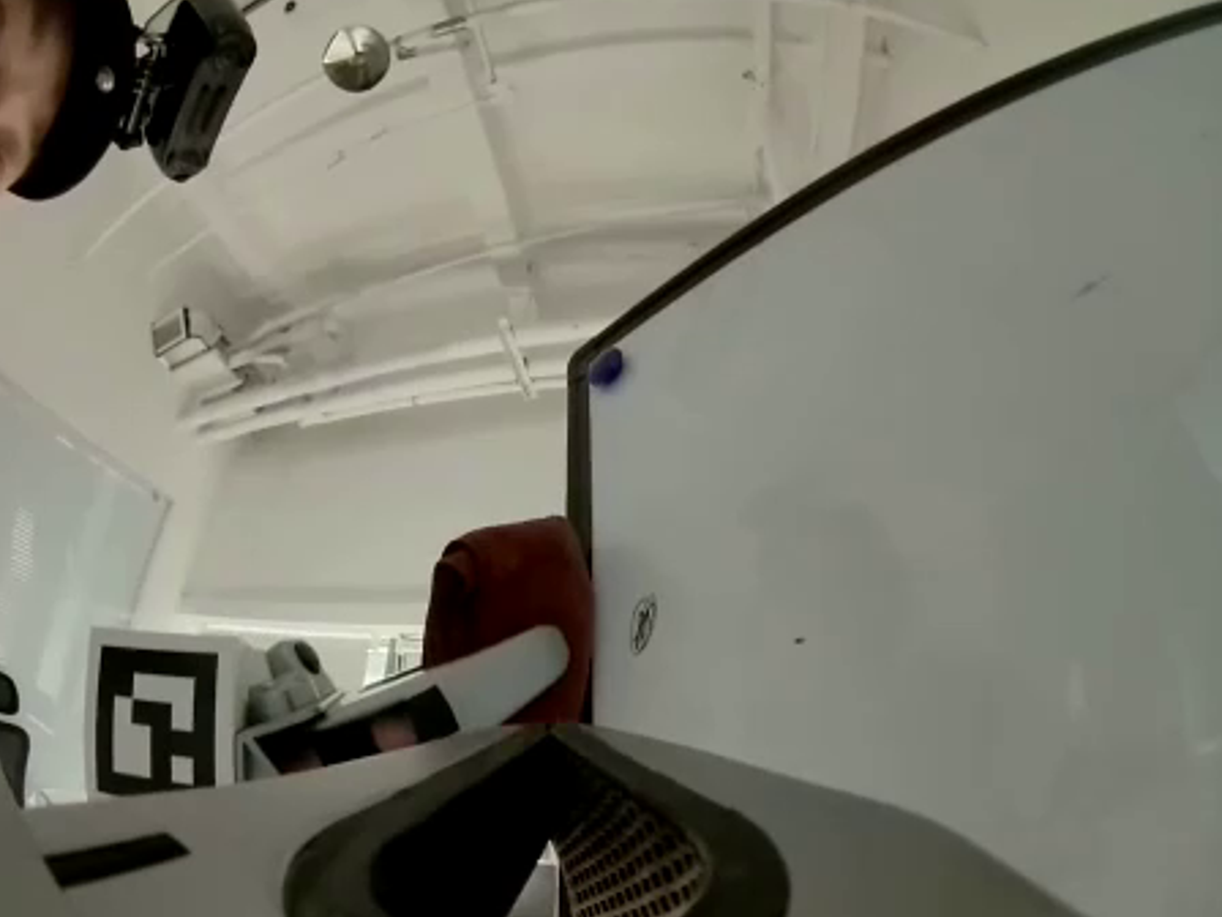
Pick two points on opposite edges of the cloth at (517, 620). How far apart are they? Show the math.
True size ≈ 7.7 cm
Endpoints: (426, 620), (593, 620)
Apparent size = 593 − 426 = 167 px
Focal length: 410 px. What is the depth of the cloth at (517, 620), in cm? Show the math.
Distance from the camera = focal length × true size / apparent size = 410 × 7.7 / 167 = 18.9 cm
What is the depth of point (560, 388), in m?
1.867
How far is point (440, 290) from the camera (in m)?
2.057
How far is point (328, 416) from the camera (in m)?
1.872
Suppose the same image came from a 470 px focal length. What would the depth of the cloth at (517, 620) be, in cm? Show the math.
Distance from the camera = focal length × true size / apparent size = 470 × 7.7 / 167 = 21.7 cm
